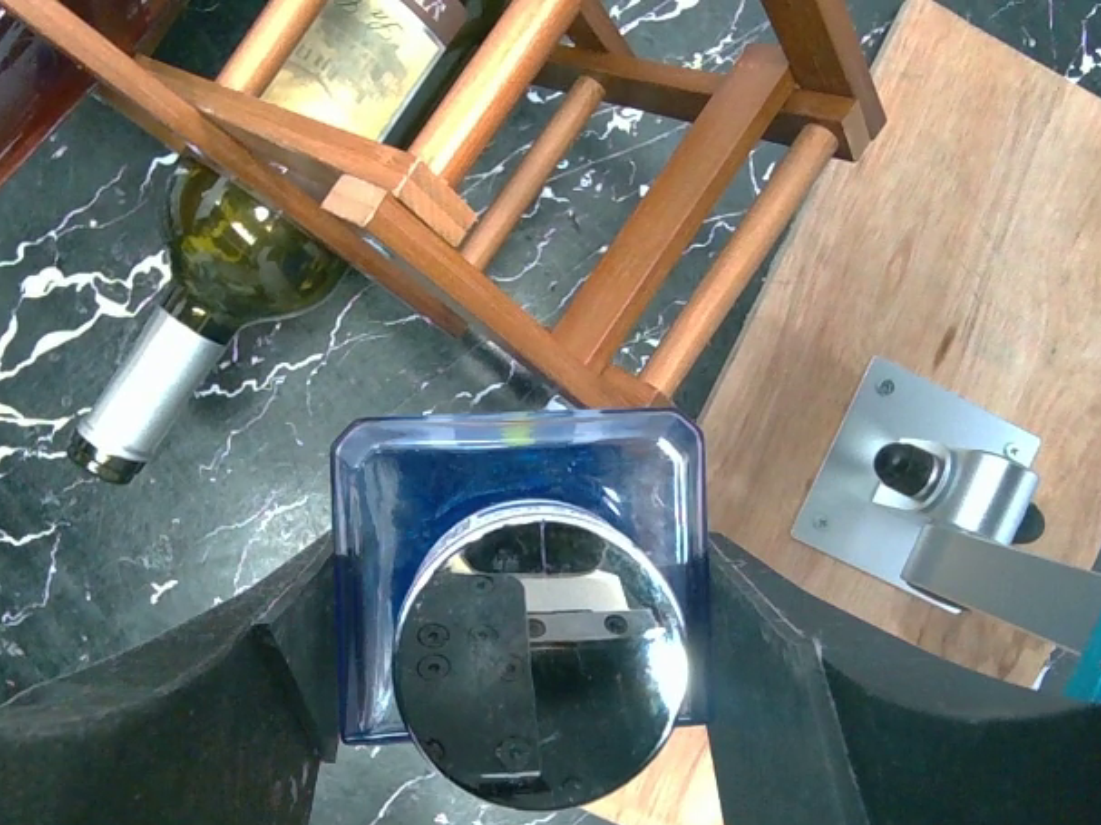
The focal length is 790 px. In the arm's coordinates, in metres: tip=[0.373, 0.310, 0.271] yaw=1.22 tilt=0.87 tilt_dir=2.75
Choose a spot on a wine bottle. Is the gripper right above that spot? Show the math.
Wine bottle: at (385, 49)
Where the gripper would land: (528, 543)
Error right in the picture ≈ -0.043 m
Error up in the picture ≈ 0.157 m
Picture right, in the arm's axes = (cos(yaw), sin(yaw)) = (cos(1.22), sin(1.22)) = (0.344, 0.939)
Picture up, in the arm's axes = (-sin(yaw), cos(yaw)) = (-0.939, 0.344)
Move = error right × picture right + error up × picture up = -0.043 × (0.344, 0.939) + 0.157 × (-0.939, 0.344) = (-0.162, 0.014) m
New position = tip + move = (0.373, 0.310) + (-0.162, 0.014) = (0.211, 0.324) m
Distance to move = √((-0.162)² + 0.014²) = 0.163 m
Lined up (within 0.02 m)? 0.163 ≥ 0.02, so no
